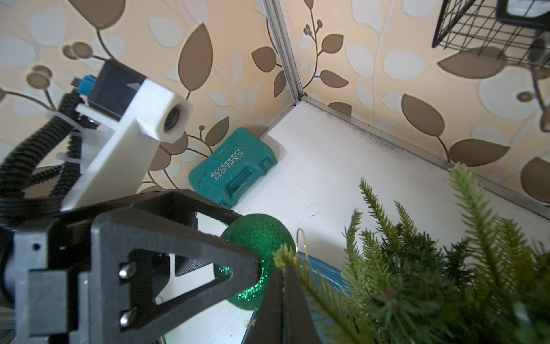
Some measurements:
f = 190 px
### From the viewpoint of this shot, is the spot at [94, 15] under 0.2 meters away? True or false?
False

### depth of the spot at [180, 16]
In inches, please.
17.2 inches

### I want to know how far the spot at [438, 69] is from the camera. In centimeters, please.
33.8 centimeters

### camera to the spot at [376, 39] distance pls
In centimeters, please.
39.7 centimeters

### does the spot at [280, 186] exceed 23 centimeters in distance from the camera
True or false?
True

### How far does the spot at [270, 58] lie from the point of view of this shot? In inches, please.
24.8 inches

